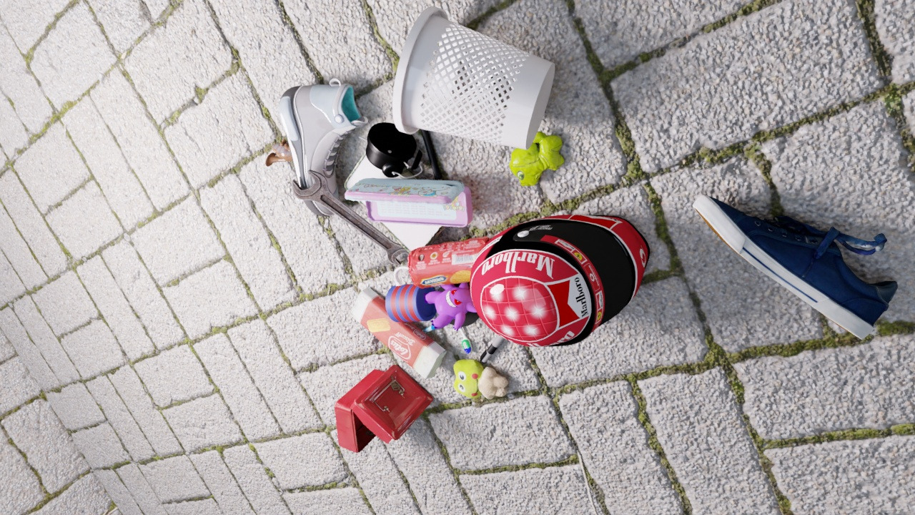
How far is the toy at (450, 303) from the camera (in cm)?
121.2
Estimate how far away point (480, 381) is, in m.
1.30
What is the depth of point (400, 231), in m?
1.21
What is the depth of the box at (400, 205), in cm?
114.8
